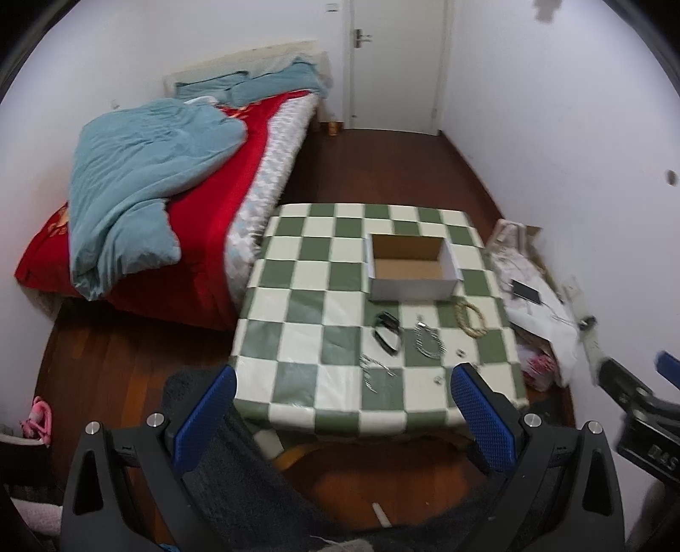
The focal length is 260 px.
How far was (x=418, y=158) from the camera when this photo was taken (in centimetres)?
181.5

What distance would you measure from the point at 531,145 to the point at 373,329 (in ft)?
4.12

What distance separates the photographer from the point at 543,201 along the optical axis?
89.3 cm

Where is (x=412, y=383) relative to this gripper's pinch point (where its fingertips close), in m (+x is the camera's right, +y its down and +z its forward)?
(0.122, 0.130, 0.287)

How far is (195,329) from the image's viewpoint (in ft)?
3.08

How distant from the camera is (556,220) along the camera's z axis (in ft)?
2.69

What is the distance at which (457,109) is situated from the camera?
165.4 centimetres

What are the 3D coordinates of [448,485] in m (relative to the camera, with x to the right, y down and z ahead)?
(0.343, 0.639, 0.607)

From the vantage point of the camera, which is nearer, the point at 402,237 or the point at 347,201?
the point at 402,237

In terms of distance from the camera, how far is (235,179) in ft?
2.39

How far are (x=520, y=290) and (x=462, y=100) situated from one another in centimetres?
170.0

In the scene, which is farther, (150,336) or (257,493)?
(150,336)

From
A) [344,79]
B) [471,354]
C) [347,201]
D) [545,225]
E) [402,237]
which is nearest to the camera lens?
[471,354]

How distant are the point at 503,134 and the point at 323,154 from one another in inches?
51.44

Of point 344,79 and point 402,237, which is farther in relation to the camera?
point 344,79

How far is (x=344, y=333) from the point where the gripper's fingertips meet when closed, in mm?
349

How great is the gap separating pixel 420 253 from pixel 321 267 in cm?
22.3

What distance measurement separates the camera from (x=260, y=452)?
0.32 m

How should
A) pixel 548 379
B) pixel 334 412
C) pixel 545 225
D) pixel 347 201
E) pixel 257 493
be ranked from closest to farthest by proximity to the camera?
pixel 257 493
pixel 334 412
pixel 548 379
pixel 545 225
pixel 347 201

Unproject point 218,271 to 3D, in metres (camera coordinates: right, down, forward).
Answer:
(-0.306, -0.042, 0.593)

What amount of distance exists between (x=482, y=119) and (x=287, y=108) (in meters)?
1.30

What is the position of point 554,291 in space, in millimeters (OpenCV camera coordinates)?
(888, 16, 821)

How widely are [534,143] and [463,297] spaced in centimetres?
105.7

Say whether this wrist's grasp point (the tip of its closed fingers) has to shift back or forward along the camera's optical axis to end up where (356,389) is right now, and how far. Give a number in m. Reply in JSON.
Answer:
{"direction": "forward", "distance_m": 0.283}

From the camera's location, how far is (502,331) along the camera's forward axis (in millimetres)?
469

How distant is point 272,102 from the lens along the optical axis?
1.33 metres

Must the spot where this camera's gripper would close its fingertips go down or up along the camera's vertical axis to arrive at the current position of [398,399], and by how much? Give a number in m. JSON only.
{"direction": "down", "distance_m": 0.152}
